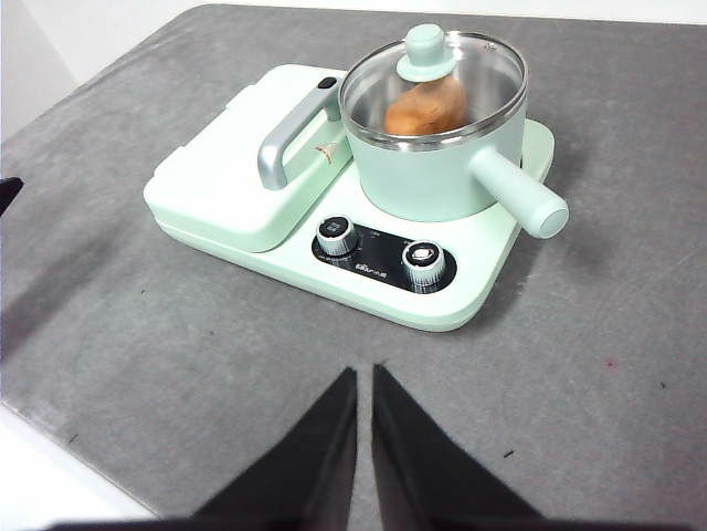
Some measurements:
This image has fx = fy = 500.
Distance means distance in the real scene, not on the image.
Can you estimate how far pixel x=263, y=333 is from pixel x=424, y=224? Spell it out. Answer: eighteen centimetres
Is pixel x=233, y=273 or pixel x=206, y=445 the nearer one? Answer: pixel x=206, y=445
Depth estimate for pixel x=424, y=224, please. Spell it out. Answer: forty-four centimetres
